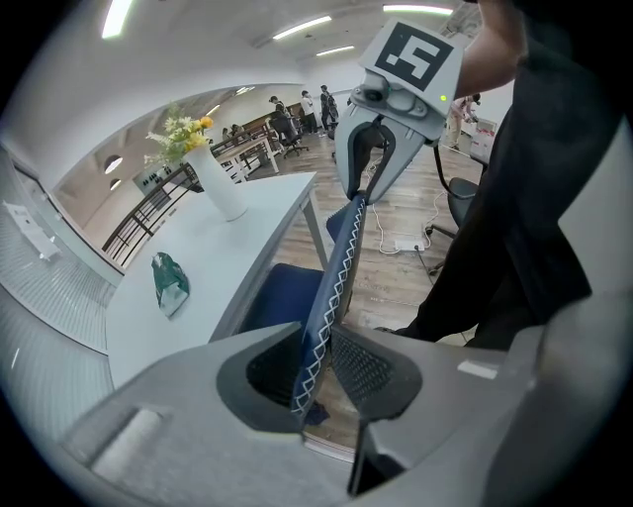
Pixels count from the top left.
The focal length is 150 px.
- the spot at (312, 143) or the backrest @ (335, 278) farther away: spot at (312, 143)
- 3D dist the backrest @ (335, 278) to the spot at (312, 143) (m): 5.11
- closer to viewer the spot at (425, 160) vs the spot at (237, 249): spot at (237, 249)
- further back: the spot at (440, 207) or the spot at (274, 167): spot at (274, 167)
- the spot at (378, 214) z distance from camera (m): 1.41
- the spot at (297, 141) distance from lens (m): 3.32
